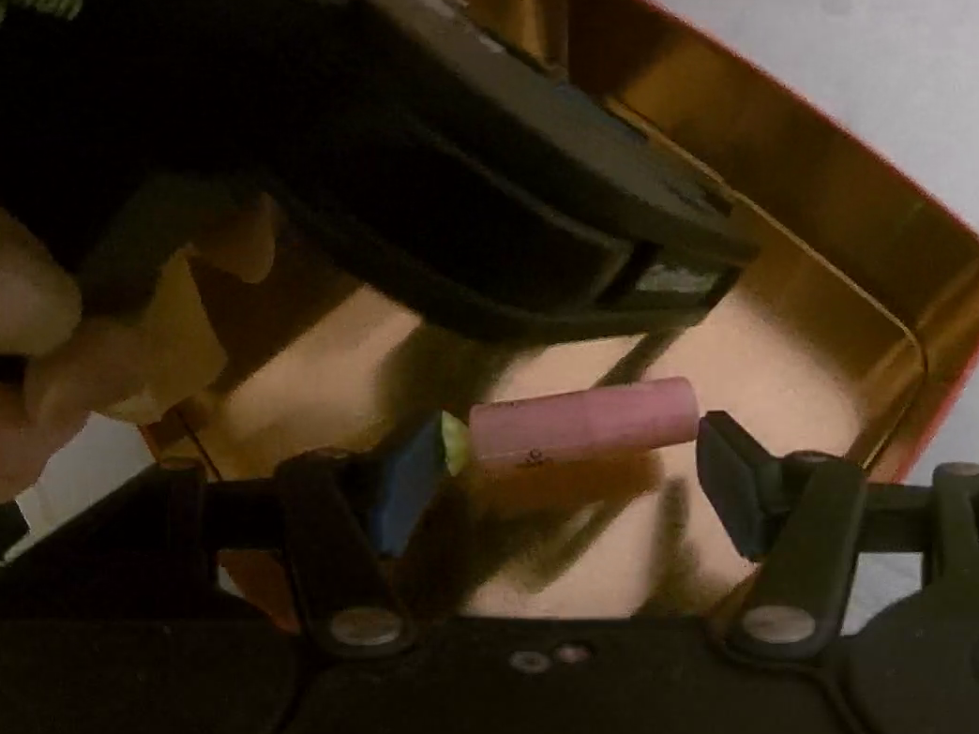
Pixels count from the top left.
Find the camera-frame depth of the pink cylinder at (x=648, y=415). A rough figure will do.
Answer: 6 inches.
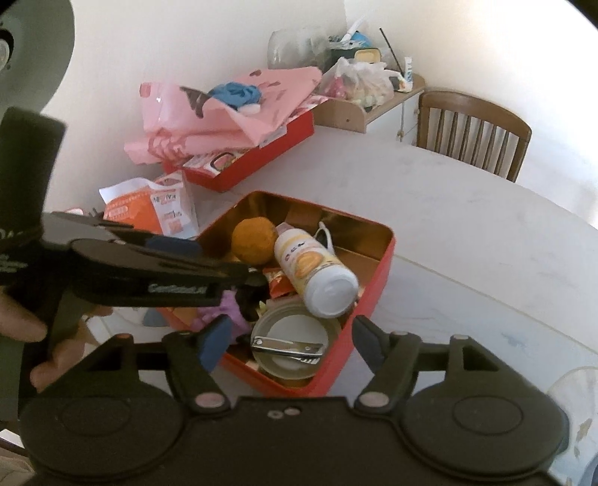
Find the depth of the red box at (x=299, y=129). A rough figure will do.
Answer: 21 inches.
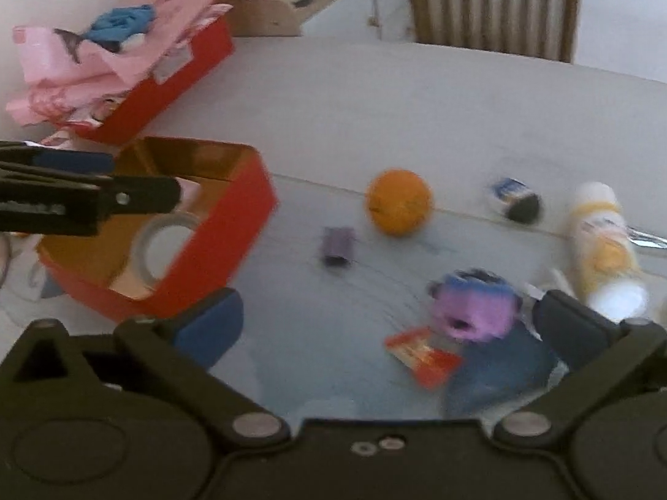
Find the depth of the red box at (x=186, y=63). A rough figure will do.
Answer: 25 inches.
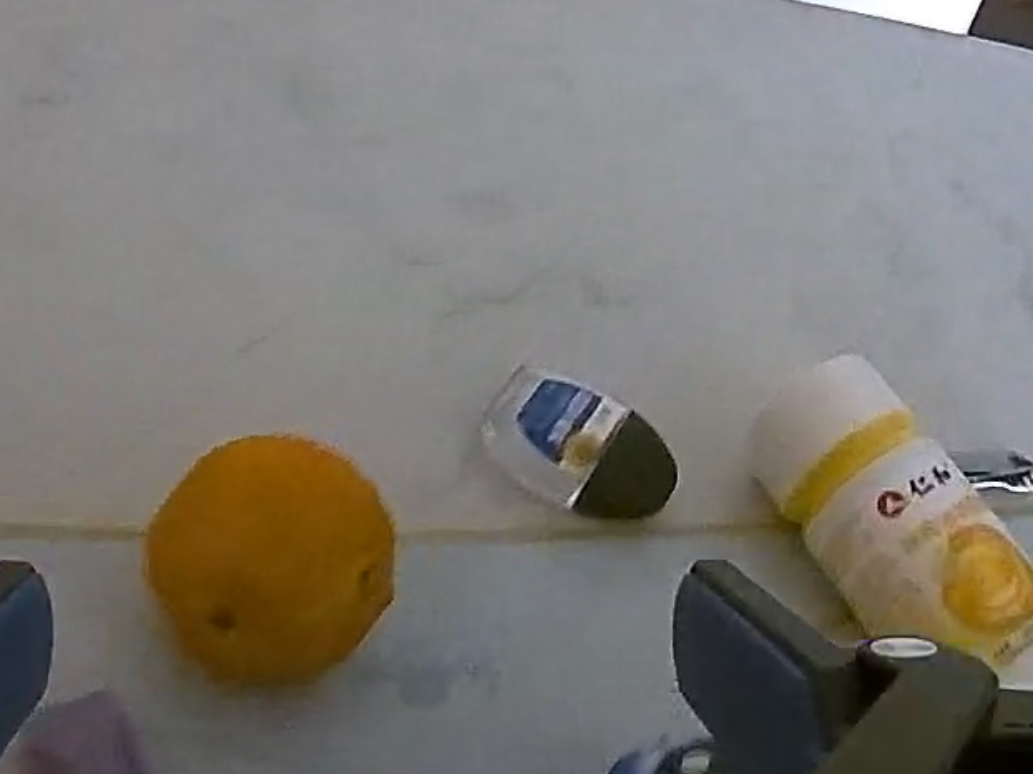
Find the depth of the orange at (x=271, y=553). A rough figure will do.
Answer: 10 inches.
